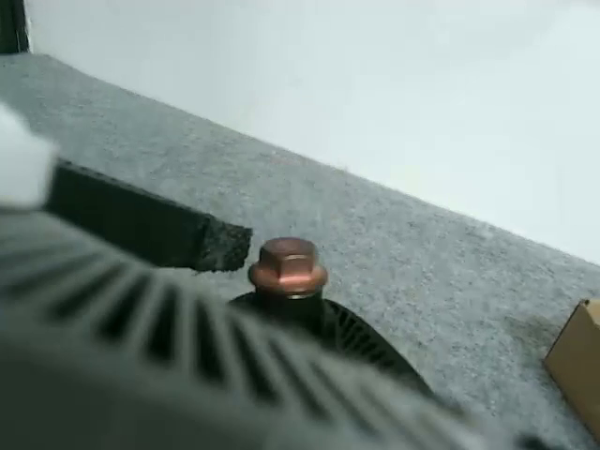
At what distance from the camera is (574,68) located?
0.34 metres

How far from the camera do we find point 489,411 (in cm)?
22.0

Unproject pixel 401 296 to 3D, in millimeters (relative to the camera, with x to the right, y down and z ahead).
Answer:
(62, 49, 290)

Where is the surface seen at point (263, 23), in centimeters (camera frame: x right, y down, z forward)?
(-5.0, -21.2, 44.6)

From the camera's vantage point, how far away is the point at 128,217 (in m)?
0.10

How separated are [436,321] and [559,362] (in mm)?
71

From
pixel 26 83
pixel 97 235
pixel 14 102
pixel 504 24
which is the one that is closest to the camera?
pixel 97 235

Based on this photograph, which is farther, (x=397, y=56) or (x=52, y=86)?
(x=52, y=86)

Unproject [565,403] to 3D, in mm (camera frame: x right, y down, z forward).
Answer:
(141, 99, 234)

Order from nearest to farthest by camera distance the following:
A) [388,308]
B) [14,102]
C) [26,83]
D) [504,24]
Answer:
[388,308] → [504,24] → [14,102] → [26,83]

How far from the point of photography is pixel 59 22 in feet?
1.88

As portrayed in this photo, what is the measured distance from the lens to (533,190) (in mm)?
389

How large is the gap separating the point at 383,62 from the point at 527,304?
251 millimetres

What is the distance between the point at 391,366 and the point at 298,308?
2.5cm

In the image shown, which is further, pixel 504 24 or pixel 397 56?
pixel 397 56

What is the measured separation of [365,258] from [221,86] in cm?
29.5

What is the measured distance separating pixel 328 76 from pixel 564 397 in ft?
1.13

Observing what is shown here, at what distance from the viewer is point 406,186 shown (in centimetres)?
44.1

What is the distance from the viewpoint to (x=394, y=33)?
394 mm

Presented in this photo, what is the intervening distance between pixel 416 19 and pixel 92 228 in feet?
1.23

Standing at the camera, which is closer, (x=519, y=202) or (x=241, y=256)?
(x=241, y=256)

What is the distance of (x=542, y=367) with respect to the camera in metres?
0.26

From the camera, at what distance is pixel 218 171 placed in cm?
40.7
